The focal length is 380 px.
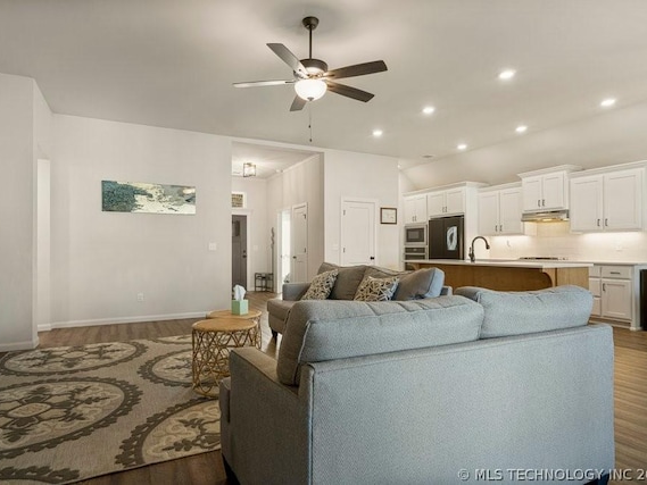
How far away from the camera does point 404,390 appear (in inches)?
48.6

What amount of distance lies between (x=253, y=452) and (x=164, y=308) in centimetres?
476

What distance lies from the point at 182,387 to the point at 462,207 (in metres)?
6.55

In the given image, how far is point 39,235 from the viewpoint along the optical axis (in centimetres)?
488

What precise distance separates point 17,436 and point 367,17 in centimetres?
375

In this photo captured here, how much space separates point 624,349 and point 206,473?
4557 millimetres

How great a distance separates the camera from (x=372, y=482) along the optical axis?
1167 mm

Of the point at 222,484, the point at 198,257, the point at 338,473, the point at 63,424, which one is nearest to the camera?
the point at 338,473

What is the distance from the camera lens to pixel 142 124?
555 cm

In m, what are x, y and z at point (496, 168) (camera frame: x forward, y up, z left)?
(7.46, 1.44, -3.35)

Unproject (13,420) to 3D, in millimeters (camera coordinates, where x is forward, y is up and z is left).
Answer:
(2340, -1138, 1979)

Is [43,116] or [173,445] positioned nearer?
[173,445]

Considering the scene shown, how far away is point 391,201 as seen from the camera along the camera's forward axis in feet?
25.4

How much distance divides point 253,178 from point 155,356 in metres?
6.51

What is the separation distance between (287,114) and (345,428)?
473cm

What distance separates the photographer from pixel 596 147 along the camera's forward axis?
5.95m

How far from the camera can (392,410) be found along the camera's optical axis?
1.21 m

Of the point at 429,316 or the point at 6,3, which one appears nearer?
the point at 429,316

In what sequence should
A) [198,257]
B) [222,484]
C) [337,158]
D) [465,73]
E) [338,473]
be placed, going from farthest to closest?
1. [337,158]
2. [198,257]
3. [465,73]
4. [222,484]
5. [338,473]

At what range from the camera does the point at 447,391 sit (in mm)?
1322

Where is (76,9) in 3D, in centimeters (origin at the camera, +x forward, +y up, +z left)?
(284, 179, 190)

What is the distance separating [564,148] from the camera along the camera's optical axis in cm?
629

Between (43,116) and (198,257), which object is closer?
(43,116)
